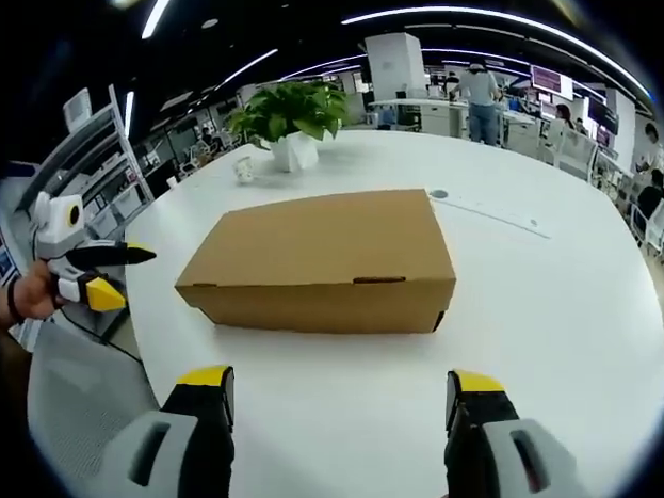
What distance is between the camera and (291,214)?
0.897ft

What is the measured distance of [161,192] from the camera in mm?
1810

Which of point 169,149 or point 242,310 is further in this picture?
point 169,149

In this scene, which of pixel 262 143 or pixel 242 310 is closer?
pixel 242 310

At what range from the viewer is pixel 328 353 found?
0.718 feet

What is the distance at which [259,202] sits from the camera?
559mm

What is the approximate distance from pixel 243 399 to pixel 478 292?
302mm

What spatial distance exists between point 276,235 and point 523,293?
32.1cm

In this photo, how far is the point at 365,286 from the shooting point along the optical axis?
0.171m

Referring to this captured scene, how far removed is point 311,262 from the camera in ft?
0.648

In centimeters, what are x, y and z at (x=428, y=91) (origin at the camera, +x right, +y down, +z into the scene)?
(213.3, -365.2, 383.9)

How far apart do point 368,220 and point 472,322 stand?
164 mm

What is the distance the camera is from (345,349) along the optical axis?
21.9 cm

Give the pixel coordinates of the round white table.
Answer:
(543, 300)

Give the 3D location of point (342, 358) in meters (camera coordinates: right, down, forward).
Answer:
(0.011, 0.113, 0.212)

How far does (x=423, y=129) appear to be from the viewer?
8.695ft

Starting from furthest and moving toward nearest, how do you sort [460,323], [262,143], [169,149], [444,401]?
[169,149], [262,143], [460,323], [444,401]

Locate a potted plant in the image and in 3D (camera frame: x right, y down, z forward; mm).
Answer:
(290, 118), at (-119, -370, 553)

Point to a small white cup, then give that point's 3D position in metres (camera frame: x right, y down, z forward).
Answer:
(243, 169), at (-0.303, -0.279, 0.698)

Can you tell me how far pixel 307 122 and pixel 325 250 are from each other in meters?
0.491
